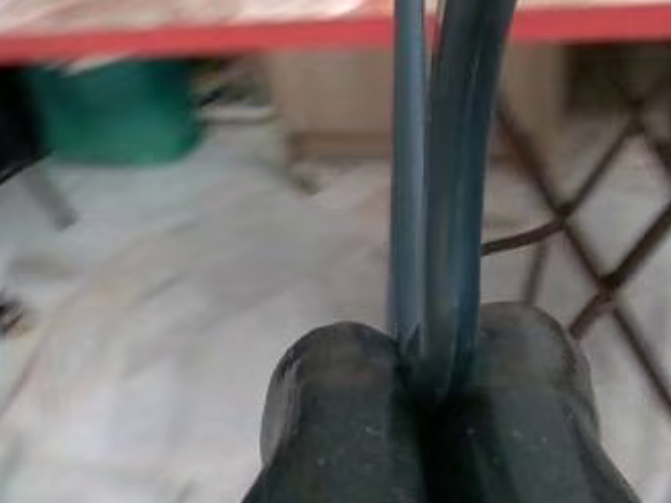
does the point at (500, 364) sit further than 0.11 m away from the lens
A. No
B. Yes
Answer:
A
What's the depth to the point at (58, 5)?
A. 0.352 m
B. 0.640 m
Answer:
B
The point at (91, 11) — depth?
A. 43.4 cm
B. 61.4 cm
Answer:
B
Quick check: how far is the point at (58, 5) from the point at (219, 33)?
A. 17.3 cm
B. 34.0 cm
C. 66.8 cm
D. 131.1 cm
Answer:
A
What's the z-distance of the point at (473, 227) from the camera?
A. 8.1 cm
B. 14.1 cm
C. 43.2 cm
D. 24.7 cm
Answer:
A
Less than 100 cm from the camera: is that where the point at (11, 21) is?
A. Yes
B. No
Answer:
A
